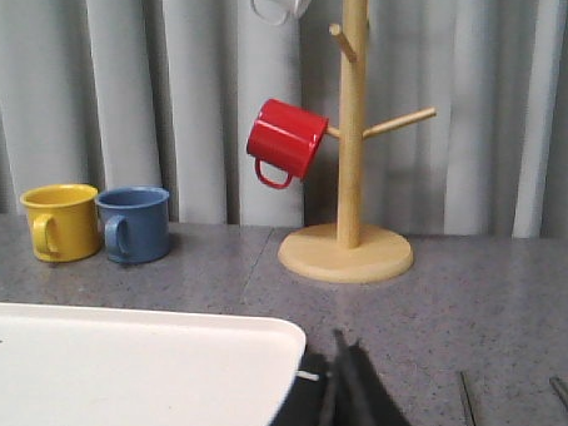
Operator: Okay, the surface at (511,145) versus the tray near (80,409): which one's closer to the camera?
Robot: The tray near (80,409).
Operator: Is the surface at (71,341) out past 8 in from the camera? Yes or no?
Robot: Yes.
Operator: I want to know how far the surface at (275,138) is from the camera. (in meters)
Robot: 0.624 m.
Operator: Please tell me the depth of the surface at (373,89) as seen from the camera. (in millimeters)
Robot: 717 mm.
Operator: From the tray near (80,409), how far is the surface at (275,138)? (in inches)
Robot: 12.4 in.
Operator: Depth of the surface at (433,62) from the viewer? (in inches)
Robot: 27.6 in.
